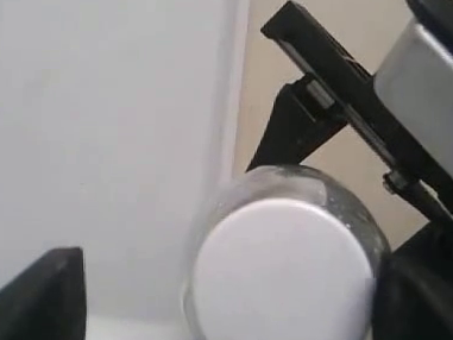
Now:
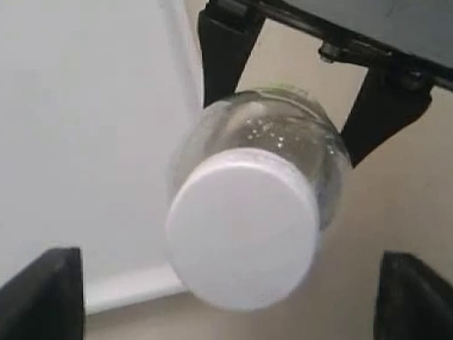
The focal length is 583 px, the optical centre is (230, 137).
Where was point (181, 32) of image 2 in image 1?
[227, 85]
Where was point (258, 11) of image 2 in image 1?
[343, 112]
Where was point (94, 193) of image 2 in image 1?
[71, 209]
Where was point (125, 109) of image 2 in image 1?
[139, 137]
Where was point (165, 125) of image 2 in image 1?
[174, 170]
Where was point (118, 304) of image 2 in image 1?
hidden
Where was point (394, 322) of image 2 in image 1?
on the gripper
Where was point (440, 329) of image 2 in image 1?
on the gripper
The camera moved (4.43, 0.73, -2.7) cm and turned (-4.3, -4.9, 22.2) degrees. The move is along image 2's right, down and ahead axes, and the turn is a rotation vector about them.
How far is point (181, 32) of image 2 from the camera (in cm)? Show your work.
In image 1: (227, 85)
Lens distortion: small
With the camera's turn undone = (227, 85) rotated by (4.3, 4.9, -22.2) degrees = (248, 37)
Parallax in x = 248 - 181 = 67 px
Pixels from centre = 248 - 230 = 18 px
Depth = (focal length * move right - pixels from centre * move ahead) / parallax = (583 * 4.43 - 18 * (-2.7)) / 67 = (2582.69 - (-48.6)) / 67 = 2631.29 / 67 = 39.3 cm
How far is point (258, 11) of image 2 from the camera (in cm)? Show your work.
In image 1: (343, 112)
Lens distortion: small
With the camera's turn undone = (343, 112) rotated by (4.3, 4.9, -22.2) degrees = (369, 16)
Parallax in x = 369 - 258 = 111 px
Pixels from centre = 369 - 230 = 139 px
Depth = (focal length * move right - pixels from centre * move ahead) / parallax = (583 * 4.43 - 139 * (-2.7)) / 111 = (2582.69 - (-375.3)) / 111 = 2957.99 / 111 = 26.6 cm
